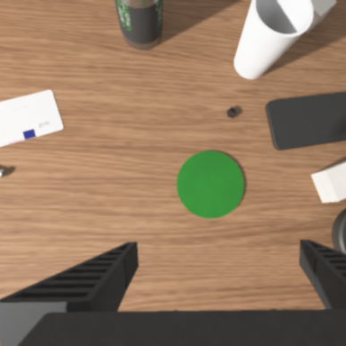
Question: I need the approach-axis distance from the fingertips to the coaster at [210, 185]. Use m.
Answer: around 0.205 metres

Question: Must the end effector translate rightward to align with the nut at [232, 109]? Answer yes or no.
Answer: yes

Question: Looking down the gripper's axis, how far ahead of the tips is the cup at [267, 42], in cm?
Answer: around 17.1 centimetres

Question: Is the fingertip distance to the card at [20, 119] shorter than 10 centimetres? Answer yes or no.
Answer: no

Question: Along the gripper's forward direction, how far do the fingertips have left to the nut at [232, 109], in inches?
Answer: around 9.6 inches

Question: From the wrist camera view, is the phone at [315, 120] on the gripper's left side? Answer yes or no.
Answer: no

